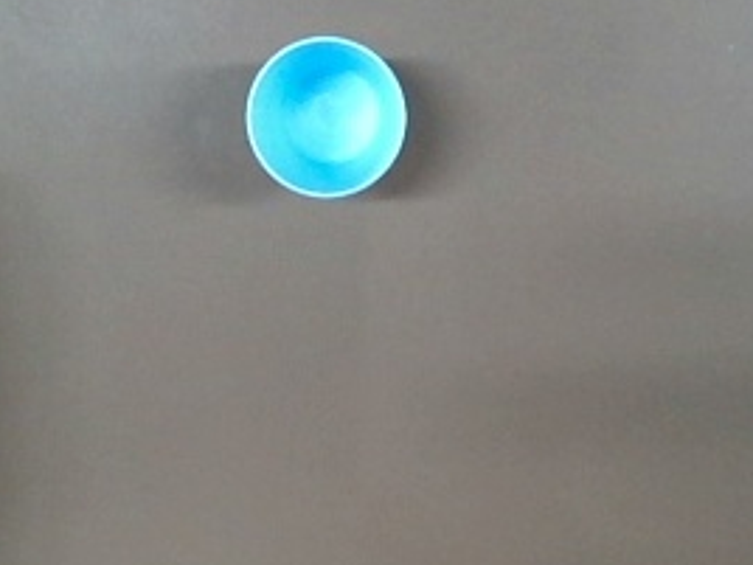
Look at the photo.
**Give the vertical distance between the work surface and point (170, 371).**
0.000 m

